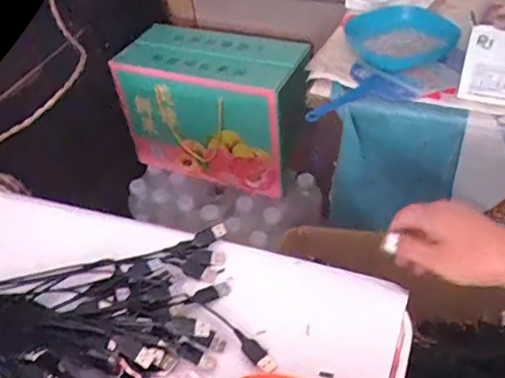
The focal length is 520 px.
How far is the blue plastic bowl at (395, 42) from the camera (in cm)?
70.1
